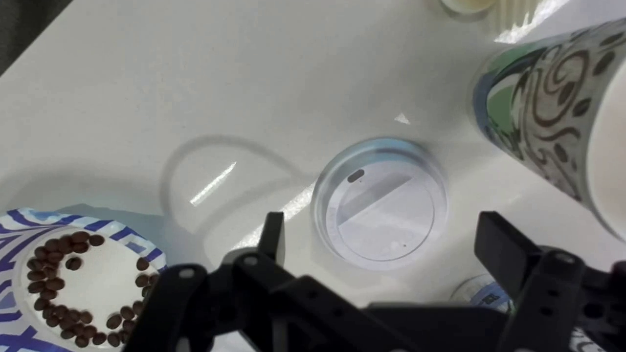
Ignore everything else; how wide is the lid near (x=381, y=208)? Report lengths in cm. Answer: 9.3cm
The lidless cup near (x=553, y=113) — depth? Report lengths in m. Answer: 0.133m
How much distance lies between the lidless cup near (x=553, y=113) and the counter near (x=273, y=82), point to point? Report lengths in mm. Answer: 141mm
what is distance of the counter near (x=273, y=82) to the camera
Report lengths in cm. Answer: 21.2cm
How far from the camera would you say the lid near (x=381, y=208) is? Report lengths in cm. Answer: 24.1cm
